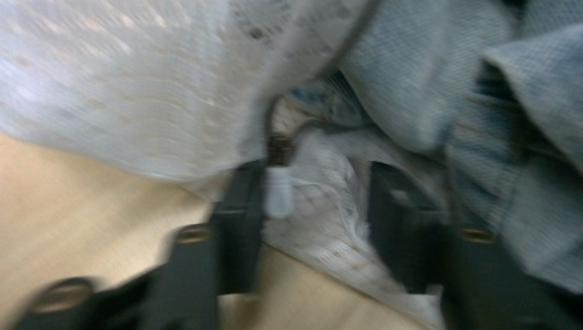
Judging by eye, the spot at 209,179 is 9.5 centimeters from the camera.
The distance from the camera to the spot at 101,260 is 10.2 centimeters.
The distance separating the spot at 209,179 and the spot at 25,227 is roughly 7.2 centimeters.
Out of the spot at 194,121 and the spot at 80,187, closest to the camera is the spot at 194,121.
The camera is separated from the spot at 113,66 by 9.1 centimeters.
The spot at 25,227 is at a depth of 10.5 centimeters.
